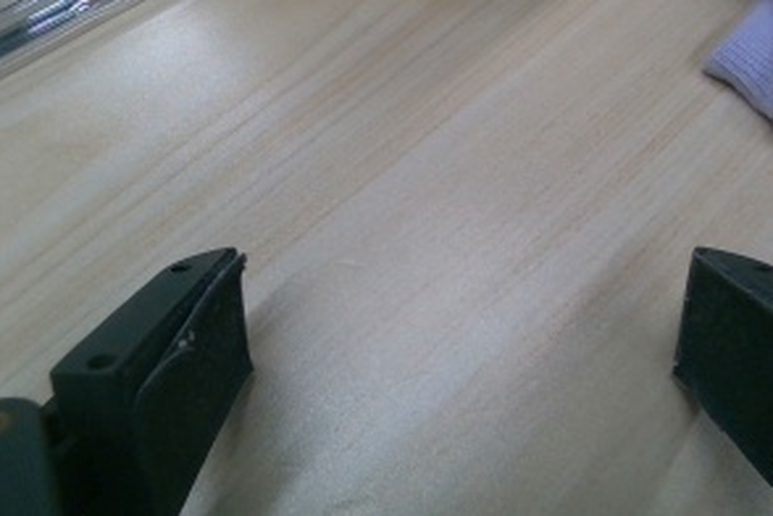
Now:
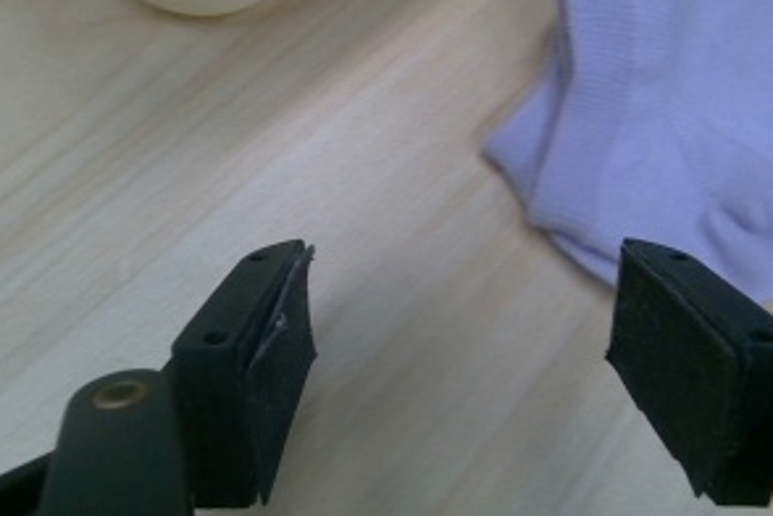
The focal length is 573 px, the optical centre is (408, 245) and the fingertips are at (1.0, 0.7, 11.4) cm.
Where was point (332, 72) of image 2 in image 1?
[534, 15]
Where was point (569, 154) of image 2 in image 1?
out of view
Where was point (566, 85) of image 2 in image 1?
out of view
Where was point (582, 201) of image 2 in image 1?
out of view
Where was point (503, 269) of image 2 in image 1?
[757, 178]
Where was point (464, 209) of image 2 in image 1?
[692, 127]
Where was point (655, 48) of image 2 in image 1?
out of view
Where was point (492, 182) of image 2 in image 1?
[724, 98]
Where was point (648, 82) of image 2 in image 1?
out of view
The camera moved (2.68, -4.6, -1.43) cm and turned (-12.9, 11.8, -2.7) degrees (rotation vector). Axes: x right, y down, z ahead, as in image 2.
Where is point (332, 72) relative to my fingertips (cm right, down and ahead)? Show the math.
In image 1: (534, 15)
Lens distortion: small
Without the rotation = (534, 15) rotated by (12.9, -11.8, 2.7) degrees = (437, -139)
Parallax in y = -139 − 72 = -211 px
Pixels from centre = -139 − 245 = -384 px
Depth = (focal length × move down − pixels from centre × move ahead) / parallax = (573 × (-4.6) − (-384) × (-1.43)) / (-211) = (-2635.8 − 549.12) / (-211) = -3184.92 / (-211) = 15.1 cm
Right of the camera = (x − centre x) × depth / focal length = (332 − 408) × 15.1 / 573 = -2.0 cm
Down from the camera = (y − centre y) × depth / focal length = (72 − 245) × 15.1 / 573 = -4.6 cm
From the fingertips = (right, down, depth) − fingertips = (-2.0, -4.6, 15.1) − (1.0, 0.7, 11.4) = (-3.0, -5.3, 3.7) cm
Would closing now pinch that exact spot? no
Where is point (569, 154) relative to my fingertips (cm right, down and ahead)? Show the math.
In image 1: out of view, so can't triangulate
Depth ≈ 14.6 cm
Right of the camera = (x − centre x) × depth / focal length = (569 − 408) × 14.6 / 573 = 4.1 cm
Down from the camera = (y − centre y) × depth / focal length = (154 − 245) × 14.6 / 573 = -2.3 cm
From the fingertips = (right, down, depth) − fingertips = (4.1, -2.3, 14.6) − (1.0, 0.7, 11.4) = (3.1, -3.0, 3.2) cm
Would closing now pinch that exact spot? no
